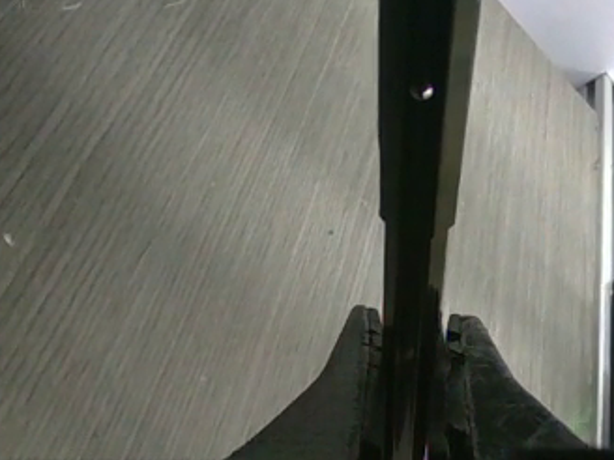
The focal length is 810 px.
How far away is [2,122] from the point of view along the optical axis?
264 millimetres

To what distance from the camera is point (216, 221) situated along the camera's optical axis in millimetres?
304

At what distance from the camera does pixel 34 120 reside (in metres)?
0.271

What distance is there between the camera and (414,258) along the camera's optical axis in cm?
9.8

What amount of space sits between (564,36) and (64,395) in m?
0.505

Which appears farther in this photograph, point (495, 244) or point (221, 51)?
point (495, 244)

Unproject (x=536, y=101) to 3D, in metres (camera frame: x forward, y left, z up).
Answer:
(0.527, -0.155, 0.086)

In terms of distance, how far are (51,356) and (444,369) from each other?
0.164 meters

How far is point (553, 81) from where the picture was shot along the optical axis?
0.560m

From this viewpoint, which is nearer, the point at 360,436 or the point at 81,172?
the point at 360,436

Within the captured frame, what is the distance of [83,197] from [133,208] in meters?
0.018

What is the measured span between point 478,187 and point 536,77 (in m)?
0.153

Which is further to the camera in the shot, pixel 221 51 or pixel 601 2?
pixel 601 2

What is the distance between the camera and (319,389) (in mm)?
104

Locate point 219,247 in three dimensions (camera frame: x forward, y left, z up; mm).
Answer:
(300, 30, -6)

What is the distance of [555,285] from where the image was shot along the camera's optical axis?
450 millimetres

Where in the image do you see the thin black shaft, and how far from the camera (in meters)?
(429, 57), 0.082 meters

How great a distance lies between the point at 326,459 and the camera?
8.1 cm
